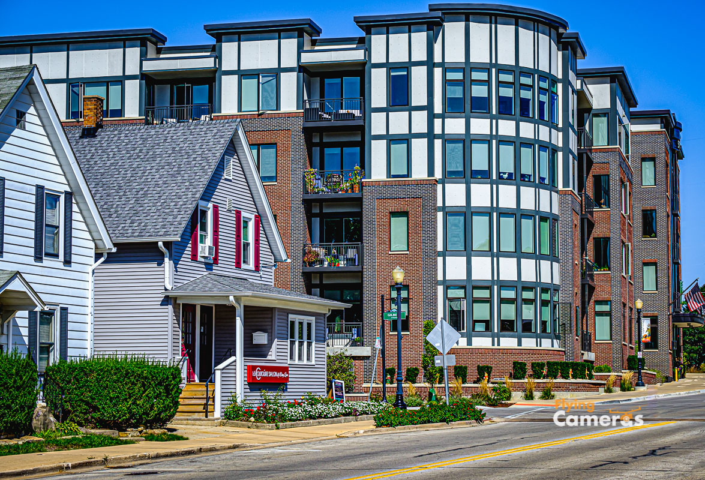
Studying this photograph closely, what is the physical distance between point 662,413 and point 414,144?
2275cm

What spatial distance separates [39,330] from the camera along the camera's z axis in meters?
24.0

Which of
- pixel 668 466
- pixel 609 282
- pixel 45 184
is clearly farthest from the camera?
pixel 609 282

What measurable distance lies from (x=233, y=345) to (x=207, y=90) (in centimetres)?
2481

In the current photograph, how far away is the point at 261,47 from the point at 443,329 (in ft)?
88.9

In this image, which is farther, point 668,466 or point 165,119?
point 165,119

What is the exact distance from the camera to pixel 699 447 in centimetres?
1859

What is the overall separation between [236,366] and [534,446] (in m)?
11.4

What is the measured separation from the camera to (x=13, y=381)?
64.4 ft

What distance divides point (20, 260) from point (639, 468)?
51.0 ft

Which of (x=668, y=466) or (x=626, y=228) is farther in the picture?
(x=626, y=228)

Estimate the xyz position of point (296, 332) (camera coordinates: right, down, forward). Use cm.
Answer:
(-190, 310, 3172)

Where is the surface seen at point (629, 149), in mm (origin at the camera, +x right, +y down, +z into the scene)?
(19562, -6429, 66688)

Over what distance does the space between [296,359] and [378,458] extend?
1431 cm

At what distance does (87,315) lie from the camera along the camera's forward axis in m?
25.9

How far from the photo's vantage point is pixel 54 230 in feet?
81.5

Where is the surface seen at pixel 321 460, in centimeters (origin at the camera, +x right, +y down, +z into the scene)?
(-57, 413, 1766)

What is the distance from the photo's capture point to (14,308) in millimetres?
22359

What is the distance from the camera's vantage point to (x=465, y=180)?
49250 mm

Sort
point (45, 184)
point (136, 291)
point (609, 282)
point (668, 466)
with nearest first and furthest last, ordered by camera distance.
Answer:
point (668, 466)
point (45, 184)
point (136, 291)
point (609, 282)

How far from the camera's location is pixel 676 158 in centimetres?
7756

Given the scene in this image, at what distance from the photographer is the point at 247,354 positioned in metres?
30.8

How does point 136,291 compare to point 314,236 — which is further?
point 314,236
